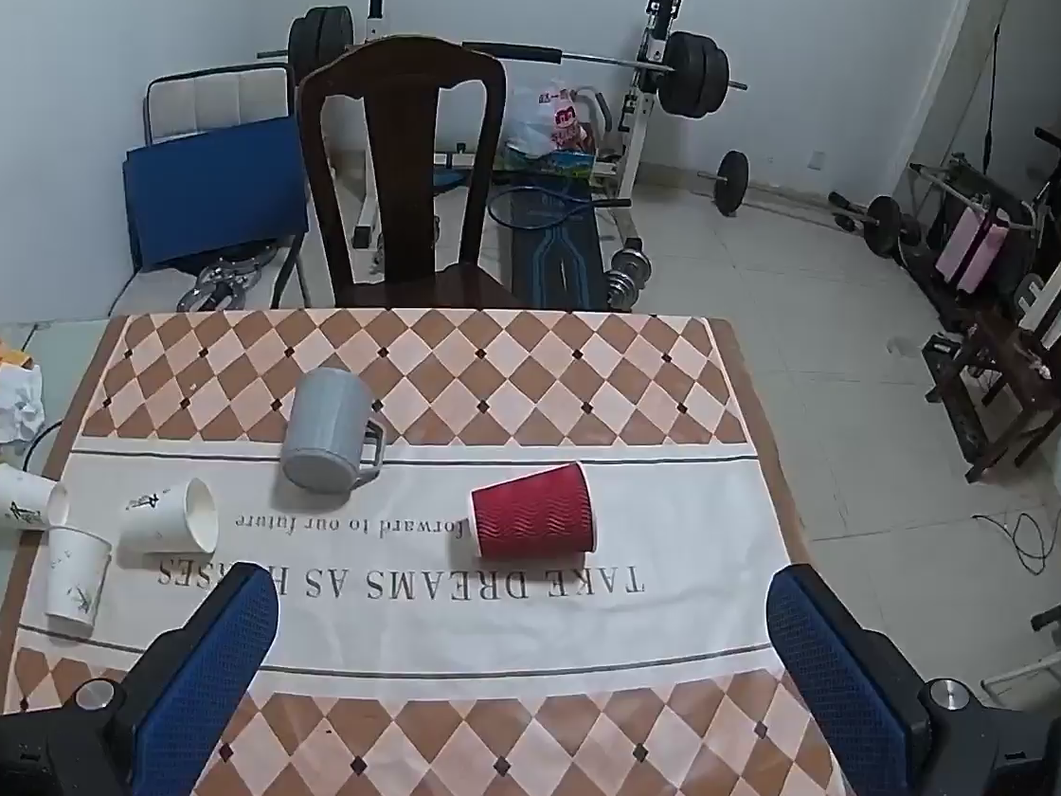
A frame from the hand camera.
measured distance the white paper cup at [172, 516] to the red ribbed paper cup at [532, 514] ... 339 mm.
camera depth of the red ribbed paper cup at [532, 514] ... 512 mm.
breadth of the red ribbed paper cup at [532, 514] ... 105 mm.
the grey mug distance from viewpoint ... 537 mm.
